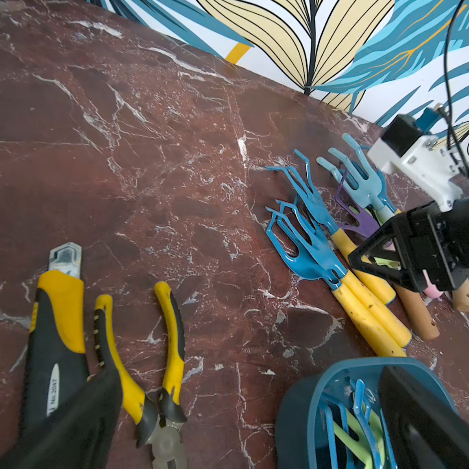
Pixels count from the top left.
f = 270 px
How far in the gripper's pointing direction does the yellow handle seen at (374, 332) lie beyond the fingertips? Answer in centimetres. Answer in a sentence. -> Along the tool axis, the yellow handle seen at (374, 332) sits beyond the tool tip by 15.4 cm.
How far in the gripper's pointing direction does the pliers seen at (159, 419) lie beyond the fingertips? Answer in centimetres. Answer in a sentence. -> Along the tool axis, the pliers seen at (159, 419) sit beyond the tool tip by 4.8 cm.
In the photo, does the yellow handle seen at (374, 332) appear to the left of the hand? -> No
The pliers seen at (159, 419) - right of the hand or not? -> No
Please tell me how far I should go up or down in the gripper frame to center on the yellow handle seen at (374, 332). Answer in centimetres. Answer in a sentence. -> The gripper's vertical error to the yellow handle seen at (374, 332), expressed in its own frame, is 14.6 cm down.
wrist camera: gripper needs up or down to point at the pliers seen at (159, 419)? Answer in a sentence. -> In my own camera frame, to point at the pliers seen at (159, 419) I have to go down.
